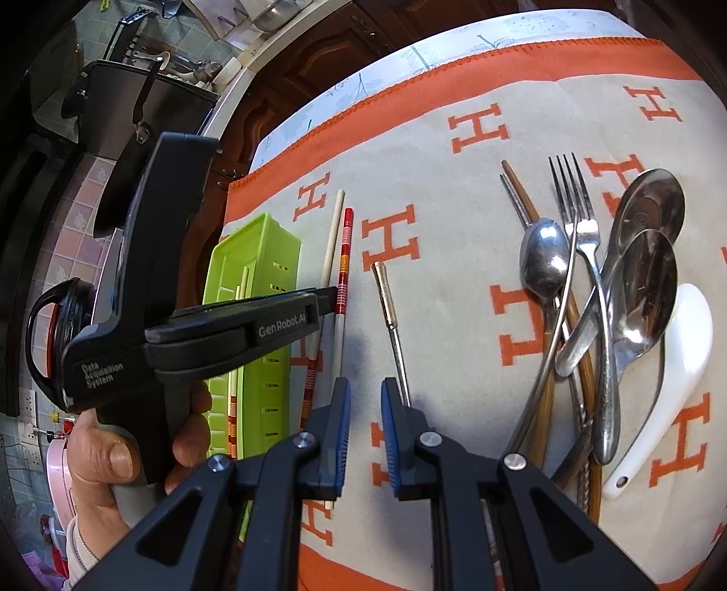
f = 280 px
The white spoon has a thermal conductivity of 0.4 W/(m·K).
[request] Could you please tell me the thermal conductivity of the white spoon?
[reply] The white spoon's thermal conductivity is 0.4 W/(m·K).
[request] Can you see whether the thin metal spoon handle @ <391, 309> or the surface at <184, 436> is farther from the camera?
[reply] thin metal spoon handle @ <391, 309>
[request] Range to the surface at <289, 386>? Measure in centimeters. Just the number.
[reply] 22.7
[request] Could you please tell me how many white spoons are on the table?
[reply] There is one white spoon on the table.
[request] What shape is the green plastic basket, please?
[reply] The green basket is a long rectangular box with an open top.
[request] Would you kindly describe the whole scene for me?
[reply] A hand-held gripper is being used over a kitchen table covered with a pale cloth that has an orange border and orange H patterns. Assorted cutlery and chopsticks lie on the cloth beside a green plastic basket. Kitchen counters, cabinets and cookware are visible in the background.
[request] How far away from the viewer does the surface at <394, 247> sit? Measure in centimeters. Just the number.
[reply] 19.1
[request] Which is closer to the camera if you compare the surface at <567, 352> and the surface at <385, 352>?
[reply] surface at <567, 352>
